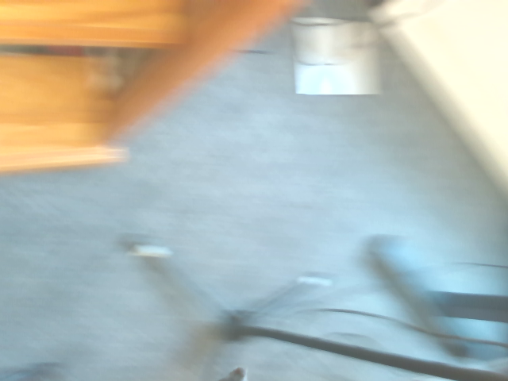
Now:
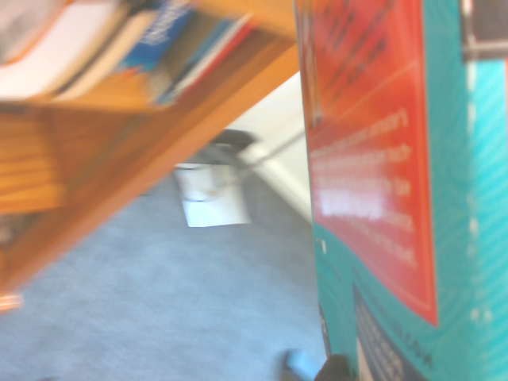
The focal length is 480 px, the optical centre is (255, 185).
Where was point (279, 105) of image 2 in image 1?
out of view
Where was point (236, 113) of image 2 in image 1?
out of view
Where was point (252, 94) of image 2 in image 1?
out of view
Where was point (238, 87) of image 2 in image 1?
out of view
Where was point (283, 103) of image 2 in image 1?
out of view
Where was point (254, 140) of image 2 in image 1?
out of view
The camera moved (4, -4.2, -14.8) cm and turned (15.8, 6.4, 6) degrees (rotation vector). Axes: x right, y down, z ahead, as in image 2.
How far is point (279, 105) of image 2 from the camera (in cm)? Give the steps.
Same point in image 1: out of view, so can't triangulate
Depth ≈ 135.7 cm
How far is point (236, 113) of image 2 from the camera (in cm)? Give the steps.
Same point in image 1: out of view, so can't triangulate
Depth ≈ 48.3 cm
